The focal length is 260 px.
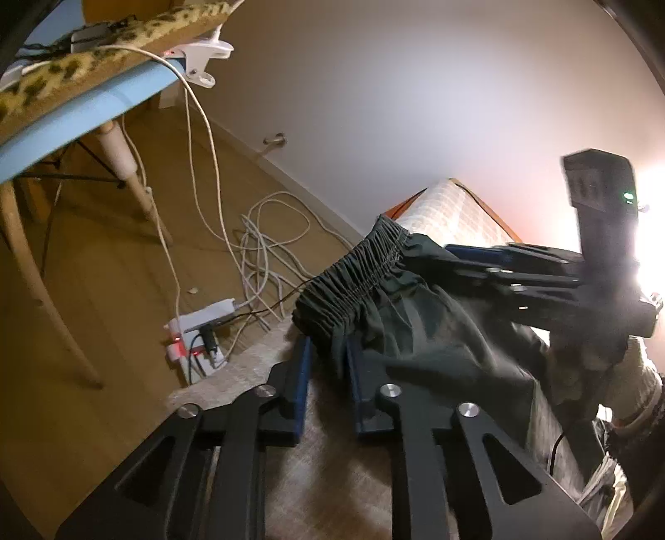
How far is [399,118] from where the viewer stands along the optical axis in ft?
1.634

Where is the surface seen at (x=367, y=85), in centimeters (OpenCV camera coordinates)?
(8.8, -46.4, 48.5)

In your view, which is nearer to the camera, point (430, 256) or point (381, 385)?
point (381, 385)

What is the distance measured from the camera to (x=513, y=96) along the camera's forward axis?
1.065 ft

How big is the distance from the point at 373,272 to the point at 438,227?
0.168 meters

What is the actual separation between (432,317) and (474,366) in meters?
0.049

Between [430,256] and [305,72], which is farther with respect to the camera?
[305,72]

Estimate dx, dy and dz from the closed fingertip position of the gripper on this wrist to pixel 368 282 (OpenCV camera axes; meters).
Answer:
(0.024, -0.032, 0.032)

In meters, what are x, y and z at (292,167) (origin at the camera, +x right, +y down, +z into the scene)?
(-0.117, -0.338, 0.725)

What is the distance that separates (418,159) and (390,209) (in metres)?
0.155

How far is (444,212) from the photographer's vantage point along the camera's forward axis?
0.325m

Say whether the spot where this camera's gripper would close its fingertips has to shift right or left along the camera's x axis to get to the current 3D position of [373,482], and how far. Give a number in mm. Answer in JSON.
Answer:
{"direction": "right", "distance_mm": 22}

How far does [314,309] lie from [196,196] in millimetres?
634

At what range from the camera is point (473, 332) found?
0.542 ft

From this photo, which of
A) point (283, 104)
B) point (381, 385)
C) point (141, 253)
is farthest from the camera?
point (283, 104)

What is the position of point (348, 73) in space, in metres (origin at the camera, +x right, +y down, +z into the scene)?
(0.044, -0.507, 0.486)

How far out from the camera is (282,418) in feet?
0.229

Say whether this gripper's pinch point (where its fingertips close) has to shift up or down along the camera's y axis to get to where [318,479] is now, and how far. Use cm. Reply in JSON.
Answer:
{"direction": "down", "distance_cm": 5.9}

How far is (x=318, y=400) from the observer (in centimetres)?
11.6

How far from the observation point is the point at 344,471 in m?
0.099

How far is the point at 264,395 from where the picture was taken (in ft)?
0.245

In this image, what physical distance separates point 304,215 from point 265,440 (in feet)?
2.309

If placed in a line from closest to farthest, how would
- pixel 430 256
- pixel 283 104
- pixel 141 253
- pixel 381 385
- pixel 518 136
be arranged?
1. pixel 381 385
2. pixel 430 256
3. pixel 518 136
4. pixel 141 253
5. pixel 283 104

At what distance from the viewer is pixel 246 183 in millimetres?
705

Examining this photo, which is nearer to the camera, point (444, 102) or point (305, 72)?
point (444, 102)

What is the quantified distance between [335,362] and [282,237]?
0.560 meters

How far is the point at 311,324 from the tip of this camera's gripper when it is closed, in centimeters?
1.5
